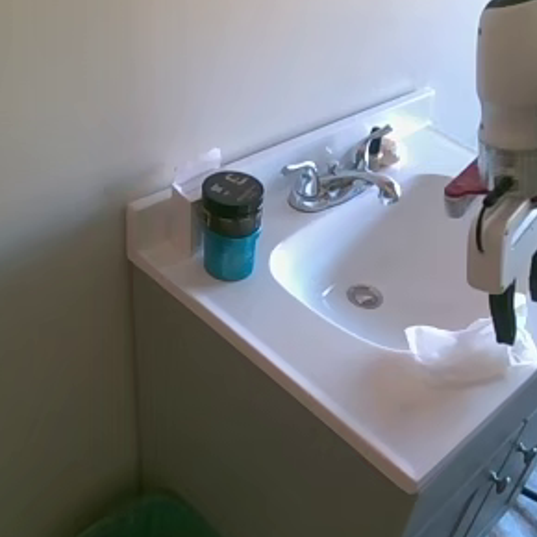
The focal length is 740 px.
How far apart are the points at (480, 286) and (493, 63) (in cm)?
19.9
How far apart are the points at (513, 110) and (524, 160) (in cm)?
4.8
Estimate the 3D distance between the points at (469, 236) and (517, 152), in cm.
8.6
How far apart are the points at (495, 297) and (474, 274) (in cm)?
6.6
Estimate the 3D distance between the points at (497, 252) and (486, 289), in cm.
4.2
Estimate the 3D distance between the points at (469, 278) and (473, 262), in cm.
1.9
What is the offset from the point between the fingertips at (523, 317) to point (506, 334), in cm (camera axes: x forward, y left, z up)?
-3.9, 2.9, -1.7
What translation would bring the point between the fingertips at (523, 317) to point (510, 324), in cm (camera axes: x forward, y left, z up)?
-5.3, 2.9, -0.7
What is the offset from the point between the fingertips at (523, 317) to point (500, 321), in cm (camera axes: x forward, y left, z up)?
-4.9, 3.7, -0.3
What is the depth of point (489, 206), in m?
0.659
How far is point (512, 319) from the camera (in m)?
0.756
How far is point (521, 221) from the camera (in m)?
0.693
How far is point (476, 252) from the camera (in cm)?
68.1
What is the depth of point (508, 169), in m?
0.675
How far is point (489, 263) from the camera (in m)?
0.677
